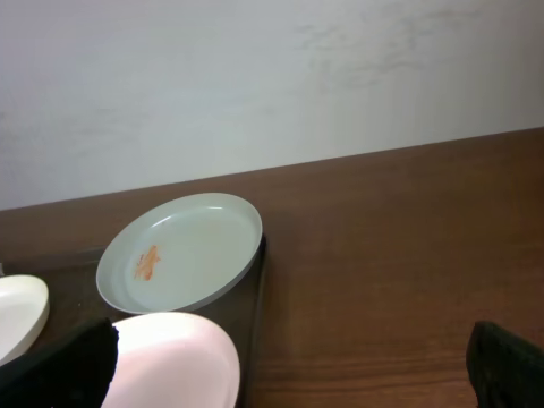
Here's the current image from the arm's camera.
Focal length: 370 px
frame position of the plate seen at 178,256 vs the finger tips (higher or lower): Higher.
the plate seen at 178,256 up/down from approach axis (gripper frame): Down 6.4 in.
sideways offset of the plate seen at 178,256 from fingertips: Left 5.2 in.
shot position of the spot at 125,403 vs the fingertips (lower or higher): Lower.
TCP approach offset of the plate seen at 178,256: 11.4 in.
